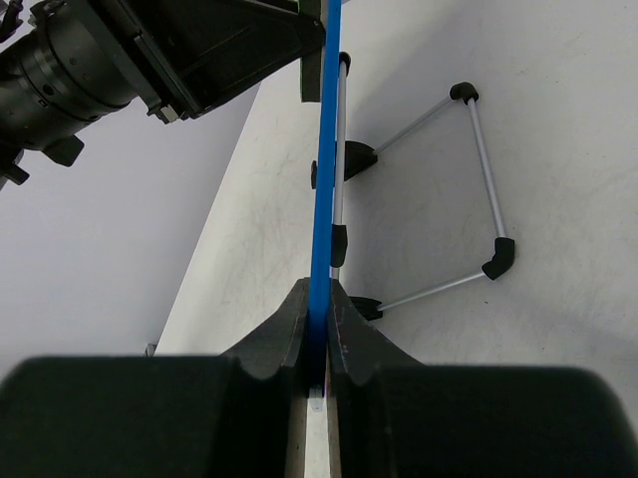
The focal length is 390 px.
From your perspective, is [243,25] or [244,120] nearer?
[243,25]

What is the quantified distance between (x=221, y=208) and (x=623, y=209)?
633 millimetres

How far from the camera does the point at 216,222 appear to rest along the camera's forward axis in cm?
72.3

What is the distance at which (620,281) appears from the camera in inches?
7.11

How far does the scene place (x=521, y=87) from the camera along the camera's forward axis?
25.8 cm

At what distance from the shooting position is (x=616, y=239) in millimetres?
187

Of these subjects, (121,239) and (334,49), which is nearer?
(334,49)

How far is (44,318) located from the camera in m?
0.740

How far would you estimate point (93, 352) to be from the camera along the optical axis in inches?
31.54

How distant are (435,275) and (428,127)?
0.424 ft

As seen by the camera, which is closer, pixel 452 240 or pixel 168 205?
pixel 452 240

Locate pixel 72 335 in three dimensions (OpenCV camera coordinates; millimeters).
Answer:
(-497, 182, 773)

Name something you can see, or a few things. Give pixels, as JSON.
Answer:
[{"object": "thin wire stand", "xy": [489, 189]}]

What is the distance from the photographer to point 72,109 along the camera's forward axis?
9.21 inches

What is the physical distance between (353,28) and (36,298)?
72.6cm

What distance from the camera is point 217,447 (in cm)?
3.1

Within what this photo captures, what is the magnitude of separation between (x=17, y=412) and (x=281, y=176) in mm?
521

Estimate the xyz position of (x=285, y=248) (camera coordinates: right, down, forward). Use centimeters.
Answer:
(-4.1, 0.5, 46.4)
